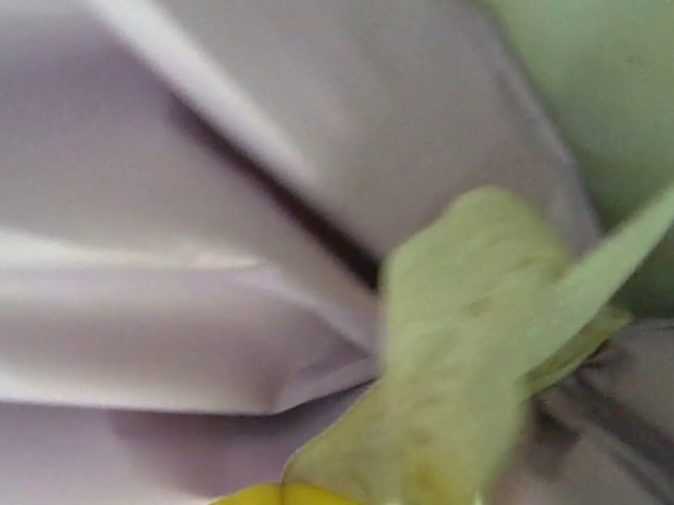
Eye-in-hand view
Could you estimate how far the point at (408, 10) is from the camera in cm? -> 9.6 centimetres
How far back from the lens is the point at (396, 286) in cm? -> 9.2 centimetres
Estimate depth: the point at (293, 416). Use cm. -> 11.4 centimetres
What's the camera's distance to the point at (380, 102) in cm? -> 9.2 centimetres
